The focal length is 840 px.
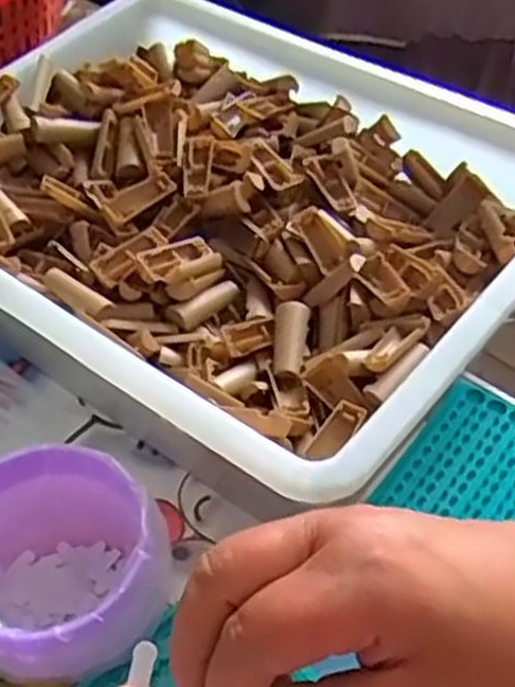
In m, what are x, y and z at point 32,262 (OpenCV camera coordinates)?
(-0.152, -0.054, 0.567)

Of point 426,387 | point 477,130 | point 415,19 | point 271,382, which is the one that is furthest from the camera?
point 415,19

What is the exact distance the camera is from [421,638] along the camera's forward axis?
23.7cm

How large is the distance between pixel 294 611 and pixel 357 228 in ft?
1.187

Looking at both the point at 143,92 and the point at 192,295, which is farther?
the point at 143,92

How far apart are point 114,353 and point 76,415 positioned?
137 millimetres

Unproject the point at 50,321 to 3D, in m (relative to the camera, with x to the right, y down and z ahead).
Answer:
(-0.116, -0.012, 0.468)

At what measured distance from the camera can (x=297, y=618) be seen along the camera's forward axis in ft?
0.772

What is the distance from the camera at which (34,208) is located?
580 mm

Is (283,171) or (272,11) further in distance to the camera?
(272,11)

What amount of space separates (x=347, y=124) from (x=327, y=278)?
0.471ft

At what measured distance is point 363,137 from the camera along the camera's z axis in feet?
2.029

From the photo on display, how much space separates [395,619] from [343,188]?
0.386m

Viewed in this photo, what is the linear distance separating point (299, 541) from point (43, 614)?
0.879 ft

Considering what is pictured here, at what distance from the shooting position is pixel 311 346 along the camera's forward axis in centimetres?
51.4

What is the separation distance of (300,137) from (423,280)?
0.534ft

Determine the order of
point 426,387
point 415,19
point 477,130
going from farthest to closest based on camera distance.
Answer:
point 415,19 → point 477,130 → point 426,387

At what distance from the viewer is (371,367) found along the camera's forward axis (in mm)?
467

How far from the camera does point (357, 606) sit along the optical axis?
235 mm

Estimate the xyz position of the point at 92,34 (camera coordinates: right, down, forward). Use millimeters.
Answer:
(-140, -261, 732)

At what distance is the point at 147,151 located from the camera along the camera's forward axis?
59.4 centimetres

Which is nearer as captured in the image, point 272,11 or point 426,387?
point 426,387

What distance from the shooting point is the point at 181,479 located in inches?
21.31
